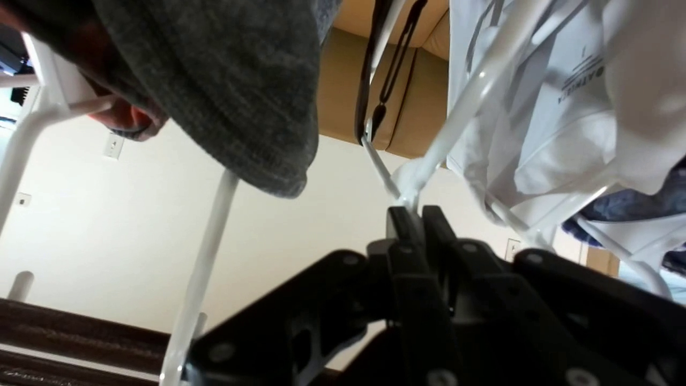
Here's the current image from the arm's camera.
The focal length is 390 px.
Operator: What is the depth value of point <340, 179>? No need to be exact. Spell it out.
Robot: One hundred ninety-two centimetres.
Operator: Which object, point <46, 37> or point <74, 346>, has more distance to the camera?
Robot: Point <74, 346>.
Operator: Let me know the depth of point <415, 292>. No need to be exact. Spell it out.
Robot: Ten centimetres.
